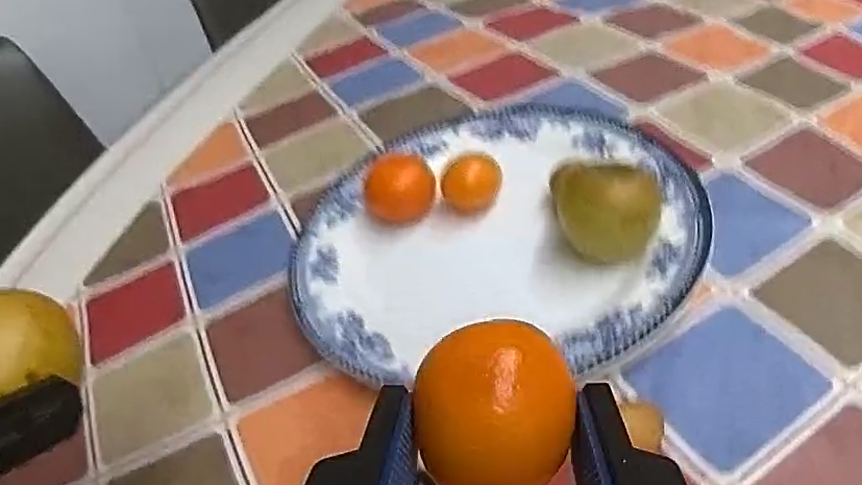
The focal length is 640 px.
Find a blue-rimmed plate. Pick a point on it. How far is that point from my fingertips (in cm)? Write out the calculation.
Where the fingertips would meet: at (499, 408), depth ≈ 12.9 cm
Blue-rimmed plate: at (376, 295), depth ≈ 31.3 cm
Ahead = object depth − fingertip depth = 31.3 − 12.9 = 18.4 cm
Right of the fingertips ≈ -5.9 cm
Down from the fingertips ≈ -0.5 cm
Distance = √(ahead² + right² + down²) = √(18.4² + (-5.9)² + (-0.5)²) = 19.3 cm
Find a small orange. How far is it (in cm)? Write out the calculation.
Position in the image: (399, 187)
Opposite edges: (363, 188), (435, 188)
Size in the image = 435 − 363 = 72 px
Actual size ≈ 3.9 cm
Distance = focal length × actual size / size in the image = 640 × 3.9 / 72 = 34.7 cm
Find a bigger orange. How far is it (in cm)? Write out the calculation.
Position in the image: (492, 389)
Opposite edges: (413, 414), (574, 414)
Size in the image = 574 − 413 = 161 px
Actual size ≈ 2.9 cm
Distance = focal length × actual size / size in the image = 640 × 2.9 / 161 = 11.5 cm
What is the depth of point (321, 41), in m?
0.60
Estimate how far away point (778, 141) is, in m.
0.37
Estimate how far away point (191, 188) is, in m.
0.43
